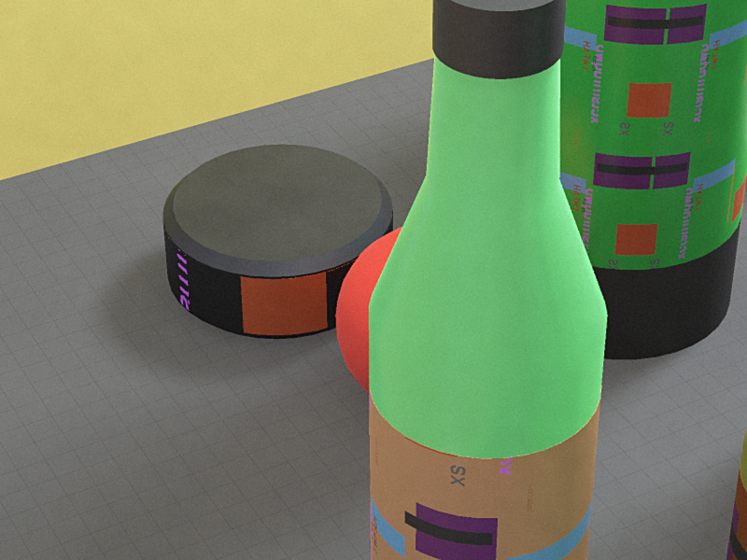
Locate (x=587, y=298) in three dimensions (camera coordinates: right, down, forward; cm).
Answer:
(5.2, 0.4, 46.9)

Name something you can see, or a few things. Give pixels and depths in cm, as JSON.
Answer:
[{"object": "can", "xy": [271, 237], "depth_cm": 69.0}]

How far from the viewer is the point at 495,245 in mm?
450

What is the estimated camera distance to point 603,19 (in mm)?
610

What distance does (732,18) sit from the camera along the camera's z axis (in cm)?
61.6

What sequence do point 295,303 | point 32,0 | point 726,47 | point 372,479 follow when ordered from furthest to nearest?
1. point 32,0
2. point 295,303
3. point 726,47
4. point 372,479

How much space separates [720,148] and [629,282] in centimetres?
5.7

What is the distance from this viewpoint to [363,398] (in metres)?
0.672

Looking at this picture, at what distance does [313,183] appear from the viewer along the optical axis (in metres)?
0.718

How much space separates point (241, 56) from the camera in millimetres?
1103

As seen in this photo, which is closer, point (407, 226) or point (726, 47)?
point (407, 226)

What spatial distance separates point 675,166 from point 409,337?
0.673 feet

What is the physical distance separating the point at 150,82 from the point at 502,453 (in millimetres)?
647

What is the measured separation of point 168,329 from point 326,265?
67 millimetres

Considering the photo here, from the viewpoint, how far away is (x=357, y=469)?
0.642m

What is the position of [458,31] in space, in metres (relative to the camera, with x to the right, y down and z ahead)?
(0.019, -0.055, 0.424)

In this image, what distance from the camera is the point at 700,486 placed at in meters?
0.635

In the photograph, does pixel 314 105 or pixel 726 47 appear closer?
pixel 726 47
